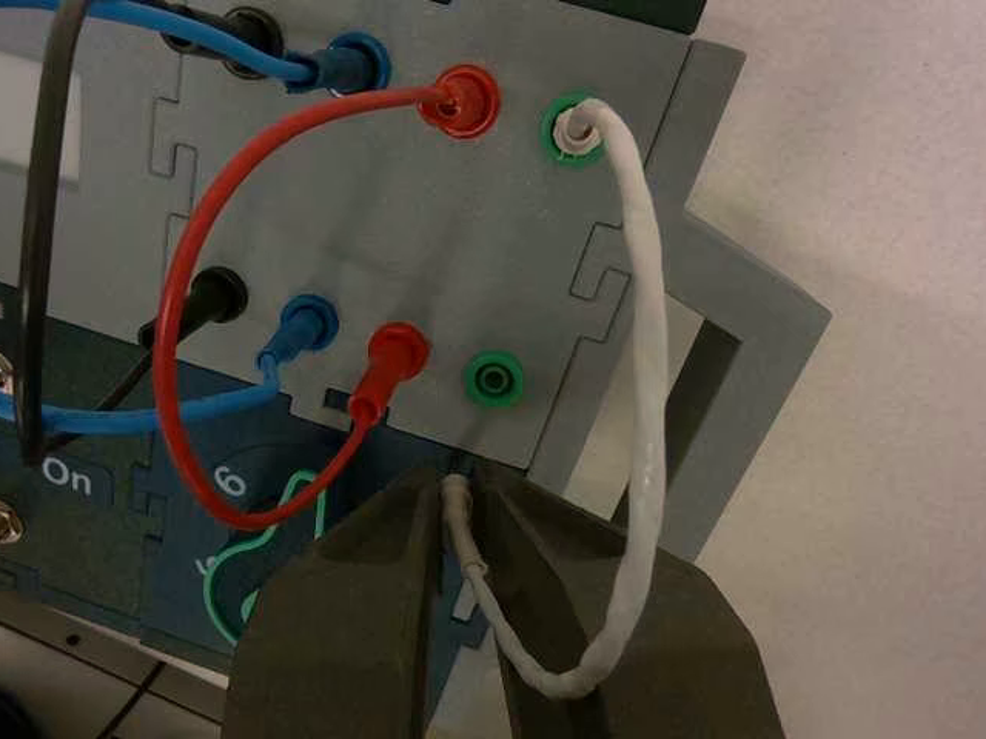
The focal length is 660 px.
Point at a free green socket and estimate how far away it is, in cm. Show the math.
Location: (492, 381)
Edge pixels: (464, 378), (523, 378)
Apparent size = 523 − 464 = 59 px
Physical size ≈ 1.3 cm
Depth = focal length × physical size ÷ apparent size = 660 × 1.3 ÷ 59 = 14.5 cm
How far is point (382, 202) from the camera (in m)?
0.142
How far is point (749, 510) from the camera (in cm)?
24.3
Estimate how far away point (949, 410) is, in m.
0.213
